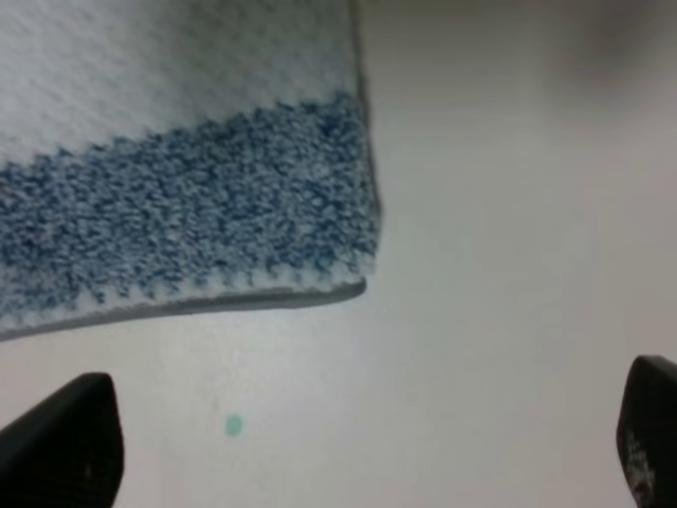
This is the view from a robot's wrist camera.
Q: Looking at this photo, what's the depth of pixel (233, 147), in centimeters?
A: 18.8cm
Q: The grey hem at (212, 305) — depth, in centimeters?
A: 20.8cm
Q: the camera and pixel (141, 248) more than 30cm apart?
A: no
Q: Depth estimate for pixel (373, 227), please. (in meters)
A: 0.197m
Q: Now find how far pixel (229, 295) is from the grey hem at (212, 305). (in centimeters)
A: 0.7cm
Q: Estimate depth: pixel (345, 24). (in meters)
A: 0.178m
